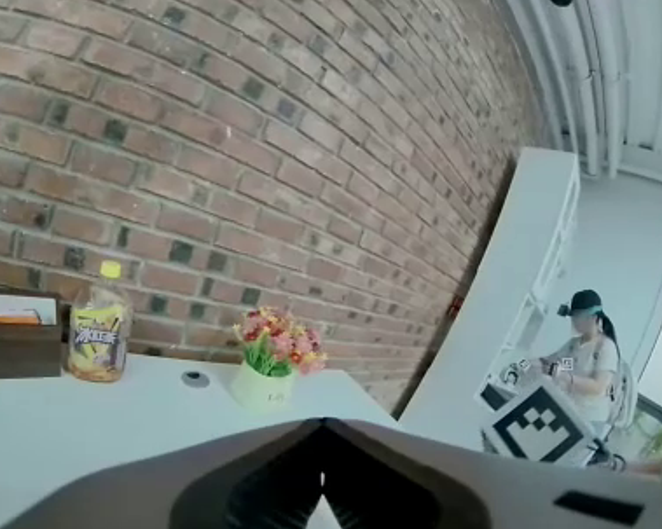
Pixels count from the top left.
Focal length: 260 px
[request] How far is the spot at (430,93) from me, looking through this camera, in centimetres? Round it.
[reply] 74 centimetres
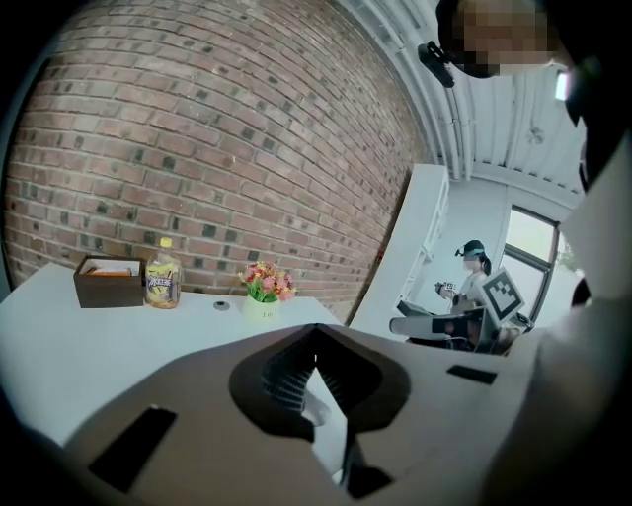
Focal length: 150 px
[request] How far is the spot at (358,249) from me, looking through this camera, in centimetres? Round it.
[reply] 100 centimetres
